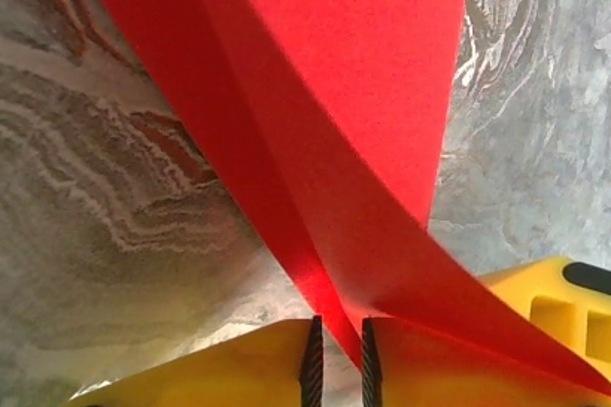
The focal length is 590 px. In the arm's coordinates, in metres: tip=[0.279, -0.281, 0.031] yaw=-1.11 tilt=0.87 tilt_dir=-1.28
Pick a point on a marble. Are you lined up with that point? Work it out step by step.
Marble: at (49, 243)
Going straight down, the gripper lands at: (263, 291)
Error right in the image ≈ -0.030 m
Error up in the image ≈ 0.034 m
Image right, in the arm's axes = (cos(yaw), sin(yaw)) = (cos(-1.11), sin(-1.11)) = (0.445, -0.896)
Image up, in the arm's axes = (-sin(yaw), cos(yaw)) = (0.896, 0.445)
Move = error right * image right + error up * image up = -0.030 * (0.445, -0.896) + 0.034 * (0.896, 0.445) = (0.017, 0.042) m
Target = tip + move = (0.279, -0.281) + (0.017, 0.042) = (0.296, -0.239) m
Distance to move = sqrt(0.017^2 + 0.042^2) = 0.045 m
Lined up (within 0.02 m)? 0.045 >= 0.02, so no
